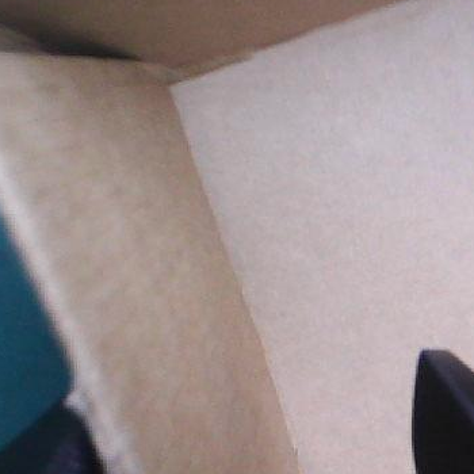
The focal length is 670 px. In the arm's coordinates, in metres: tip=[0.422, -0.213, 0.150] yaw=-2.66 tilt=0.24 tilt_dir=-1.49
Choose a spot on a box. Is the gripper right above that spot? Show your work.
Box: at (286, 161)
Where the gripper would land: (252, 306)
Error right in the picture ~ 0.011 m
Error up in the picture ~ 0.041 m
Picture right, in the arm's axes = (cos(yaw), sin(yaw)) = (cos(-2.66), sin(-2.66)) = (-0.886, -0.463)
Picture up, in the arm's axes = (-sin(yaw), cos(yaw)) = (0.463, -0.886)
Move = error right * picture right + error up * picture up = 0.011 * (-0.886, -0.463) + 0.041 * (0.463, -0.886) = (0.009, -0.041) m
Target = tip + move = (0.422, -0.213) + (0.009, -0.041) = (0.431, -0.254) m
Distance to move = sqrt(0.009**2 + (-0.041)**2) = 0.042 m
Lined up (within 0.02 m)? 0.042 >= 0.02, so no
